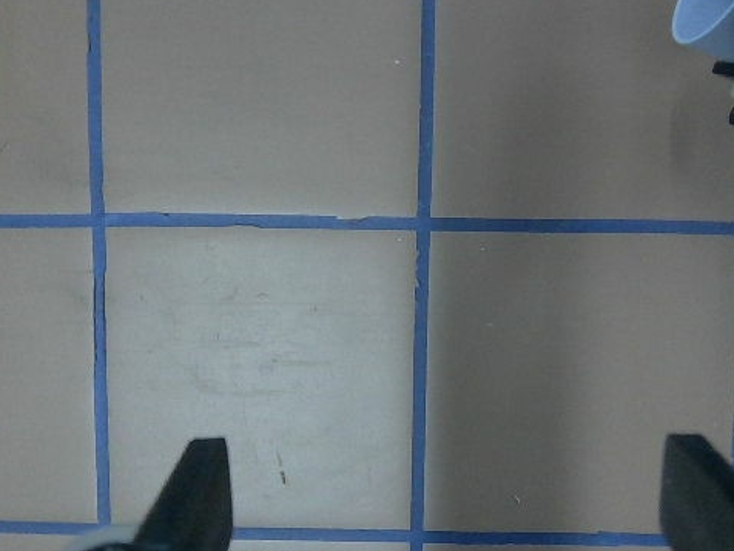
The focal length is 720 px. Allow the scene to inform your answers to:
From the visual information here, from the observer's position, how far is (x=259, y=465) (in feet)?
1.792

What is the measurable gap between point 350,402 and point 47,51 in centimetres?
33.5

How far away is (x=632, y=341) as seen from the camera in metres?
0.523

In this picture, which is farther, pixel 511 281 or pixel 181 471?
pixel 511 281

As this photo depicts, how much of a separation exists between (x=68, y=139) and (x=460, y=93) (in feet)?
0.933

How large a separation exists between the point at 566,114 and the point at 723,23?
0.508 feet

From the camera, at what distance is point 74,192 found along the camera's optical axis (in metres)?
0.534

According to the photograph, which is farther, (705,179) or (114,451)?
(114,451)

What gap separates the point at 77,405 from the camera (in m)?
0.549

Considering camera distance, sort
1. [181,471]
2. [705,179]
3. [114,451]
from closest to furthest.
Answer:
[181,471] → [705,179] → [114,451]

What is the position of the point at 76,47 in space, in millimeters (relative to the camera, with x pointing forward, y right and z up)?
(523, -208, 163)

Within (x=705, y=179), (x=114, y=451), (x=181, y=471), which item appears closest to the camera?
(x=181, y=471)

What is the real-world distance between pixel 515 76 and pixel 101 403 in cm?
38.8

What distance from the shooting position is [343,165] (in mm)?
521

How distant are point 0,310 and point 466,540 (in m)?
0.388

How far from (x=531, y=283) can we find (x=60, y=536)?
406mm

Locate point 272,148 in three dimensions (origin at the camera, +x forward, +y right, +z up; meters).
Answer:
(0.523, -0.068, 0.091)

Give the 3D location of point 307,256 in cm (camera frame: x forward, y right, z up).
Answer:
(52.9, -4.3, 1.4)

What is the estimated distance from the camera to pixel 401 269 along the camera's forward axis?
52.6 centimetres

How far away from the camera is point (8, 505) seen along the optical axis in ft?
1.837

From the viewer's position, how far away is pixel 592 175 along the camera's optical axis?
0.513 m

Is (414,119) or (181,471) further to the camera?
(414,119)

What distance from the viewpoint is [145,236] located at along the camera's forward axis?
53.4cm
